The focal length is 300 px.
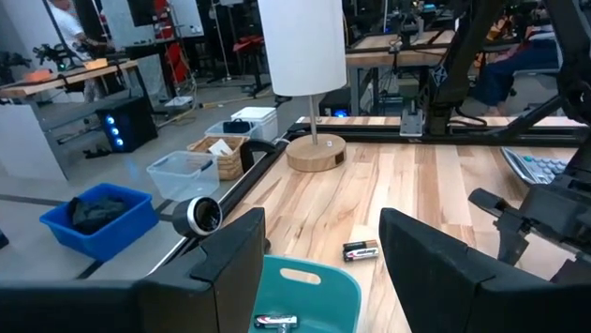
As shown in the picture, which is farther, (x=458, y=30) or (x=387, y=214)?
(x=458, y=30)

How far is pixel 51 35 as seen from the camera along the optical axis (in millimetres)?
3644

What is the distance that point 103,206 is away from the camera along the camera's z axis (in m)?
2.066

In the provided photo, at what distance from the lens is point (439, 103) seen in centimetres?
66.5

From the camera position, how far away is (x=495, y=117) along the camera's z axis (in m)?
0.766

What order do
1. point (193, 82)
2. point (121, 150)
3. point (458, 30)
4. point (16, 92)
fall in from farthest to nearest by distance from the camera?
1. point (193, 82)
2. point (121, 150)
3. point (16, 92)
4. point (458, 30)

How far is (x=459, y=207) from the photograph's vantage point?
494mm

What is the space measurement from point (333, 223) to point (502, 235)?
235 millimetres

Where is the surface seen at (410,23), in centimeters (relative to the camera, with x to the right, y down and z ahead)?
(82.9, -102.5, 218.2)

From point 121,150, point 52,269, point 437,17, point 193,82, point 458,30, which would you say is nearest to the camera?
point 458,30

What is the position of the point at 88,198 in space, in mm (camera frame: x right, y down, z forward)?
(-1504, 232, 2190)

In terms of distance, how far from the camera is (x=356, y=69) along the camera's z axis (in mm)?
2080

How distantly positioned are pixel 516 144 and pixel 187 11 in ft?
16.797

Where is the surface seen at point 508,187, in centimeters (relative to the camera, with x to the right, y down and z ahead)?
(37.3, 3.6, 52.6)

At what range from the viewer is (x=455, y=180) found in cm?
56.5

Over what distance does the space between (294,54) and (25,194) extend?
3.452 m

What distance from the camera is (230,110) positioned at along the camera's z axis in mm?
4345

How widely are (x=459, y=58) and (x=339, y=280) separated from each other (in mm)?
490

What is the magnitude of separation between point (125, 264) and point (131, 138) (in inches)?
79.98

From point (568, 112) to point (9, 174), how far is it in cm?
445.9

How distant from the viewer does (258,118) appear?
2.936 metres

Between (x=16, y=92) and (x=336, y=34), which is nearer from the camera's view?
(x=336, y=34)

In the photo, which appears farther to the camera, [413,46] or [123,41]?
[123,41]
